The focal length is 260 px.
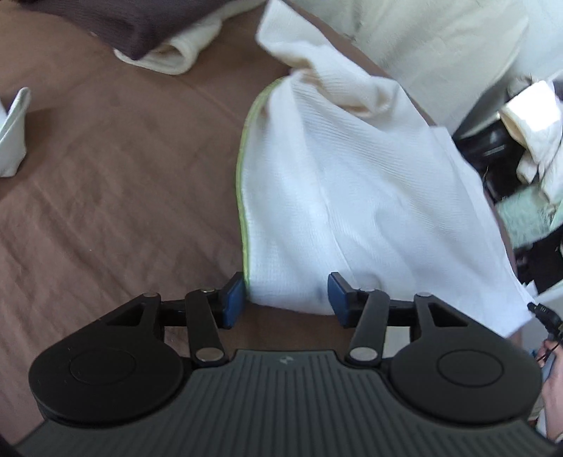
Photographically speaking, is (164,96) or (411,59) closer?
(164,96)

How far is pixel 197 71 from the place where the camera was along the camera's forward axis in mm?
189

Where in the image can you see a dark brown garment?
(116,25)

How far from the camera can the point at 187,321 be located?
0.242 ft

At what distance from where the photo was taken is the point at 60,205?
10.2 centimetres

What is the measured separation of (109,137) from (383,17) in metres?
0.75

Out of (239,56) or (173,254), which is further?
(239,56)

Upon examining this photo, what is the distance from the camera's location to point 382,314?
0.262 feet

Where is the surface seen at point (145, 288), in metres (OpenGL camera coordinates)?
(-0.070, -0.034, -0.116)

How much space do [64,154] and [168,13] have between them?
12.5 centimetres

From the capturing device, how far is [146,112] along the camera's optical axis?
0.493 feet

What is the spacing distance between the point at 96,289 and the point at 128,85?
0.14 m

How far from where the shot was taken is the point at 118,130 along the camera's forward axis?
134 mm

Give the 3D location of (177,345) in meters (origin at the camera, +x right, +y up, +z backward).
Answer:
(-0.056, -0.065, -0.116)

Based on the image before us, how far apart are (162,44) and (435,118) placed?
85.8 centimetres

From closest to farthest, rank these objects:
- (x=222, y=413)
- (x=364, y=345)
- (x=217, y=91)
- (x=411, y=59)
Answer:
(x=222, y=413), (x=364, y=345), (x=217, y=91), (x=411, y=59)

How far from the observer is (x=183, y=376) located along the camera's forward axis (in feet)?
0.17

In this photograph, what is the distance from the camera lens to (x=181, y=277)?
0.421 ft

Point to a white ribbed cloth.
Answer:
[352,183]

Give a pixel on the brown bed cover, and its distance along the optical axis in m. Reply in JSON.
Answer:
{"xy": [123, 175], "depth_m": 0.129}
